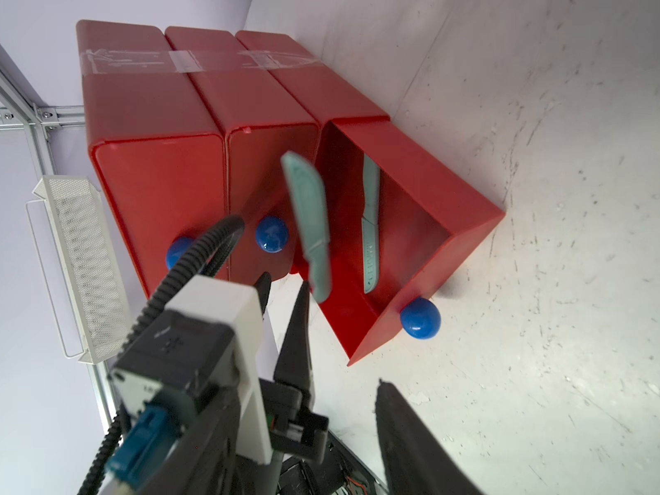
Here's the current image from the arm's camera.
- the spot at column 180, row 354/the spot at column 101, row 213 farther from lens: the spot at column 101, row 213
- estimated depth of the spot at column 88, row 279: 0.494 metres
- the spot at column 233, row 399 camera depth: 0.090 metres
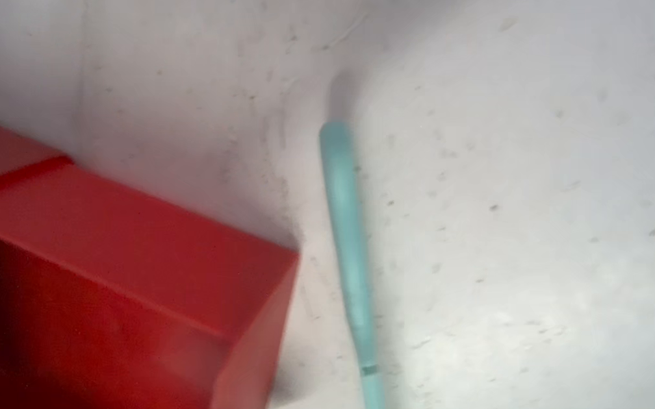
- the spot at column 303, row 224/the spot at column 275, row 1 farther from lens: the spot at column 303, row 224
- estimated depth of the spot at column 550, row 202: 0.145 metres
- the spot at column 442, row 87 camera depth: 0.143 metres
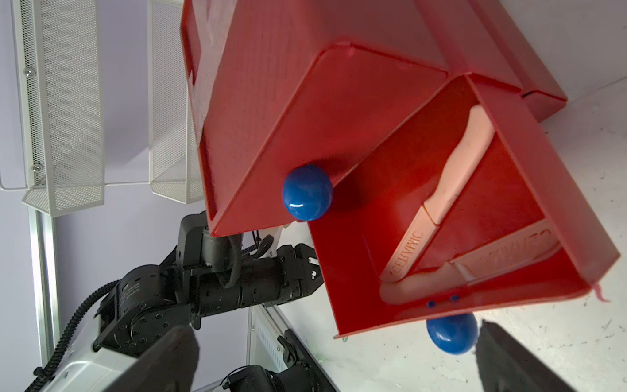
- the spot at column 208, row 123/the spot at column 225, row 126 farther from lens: the spot at column 208, row 123
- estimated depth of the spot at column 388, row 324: 0.213 metres
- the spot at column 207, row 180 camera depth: 0.238 metres
